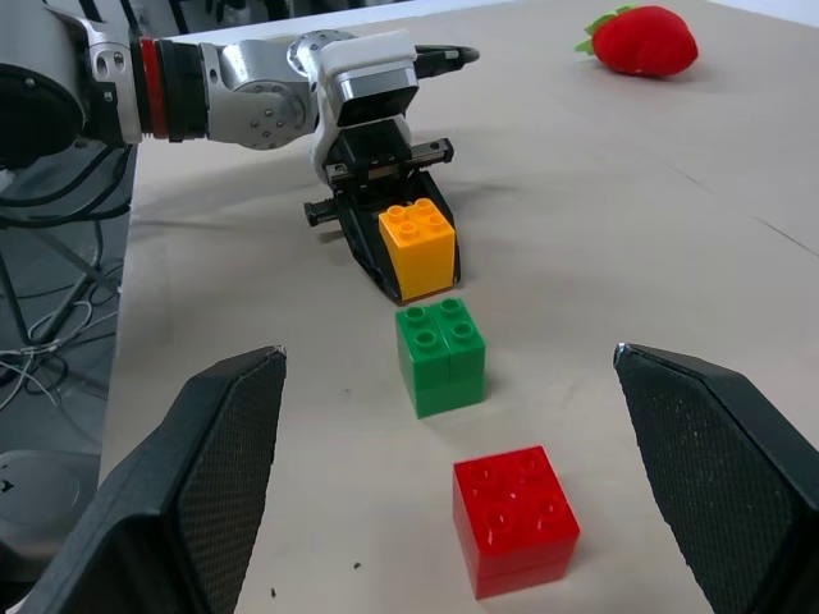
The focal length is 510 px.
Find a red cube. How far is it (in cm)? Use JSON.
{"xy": [518, 530], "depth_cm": 14.5}
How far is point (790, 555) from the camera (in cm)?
6.0
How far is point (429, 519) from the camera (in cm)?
18.3
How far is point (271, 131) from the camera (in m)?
0.32
